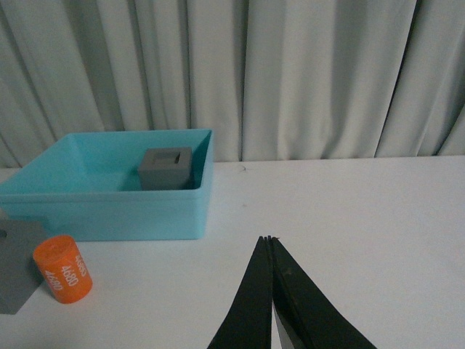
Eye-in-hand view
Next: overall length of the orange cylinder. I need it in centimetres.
About 9.0 cm.
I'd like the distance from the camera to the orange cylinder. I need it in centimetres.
About 34.0 cm.
